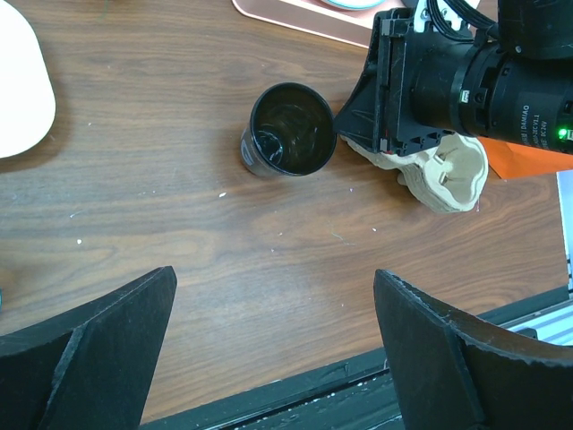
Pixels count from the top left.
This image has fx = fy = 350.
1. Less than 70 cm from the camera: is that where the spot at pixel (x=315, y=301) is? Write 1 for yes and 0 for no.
1
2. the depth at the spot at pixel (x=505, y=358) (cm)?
I'd estimate 6.1 cm.
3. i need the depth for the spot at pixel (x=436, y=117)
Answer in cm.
Roughly 23.5 cm from the viewpoint.
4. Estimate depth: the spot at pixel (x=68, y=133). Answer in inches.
The camera is 13.4 in from the spot at pixel (x=68, y=133).
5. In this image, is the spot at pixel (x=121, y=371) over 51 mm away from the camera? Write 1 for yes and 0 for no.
1
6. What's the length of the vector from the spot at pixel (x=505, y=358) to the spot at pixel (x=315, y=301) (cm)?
Straight line: 38.9 cm.
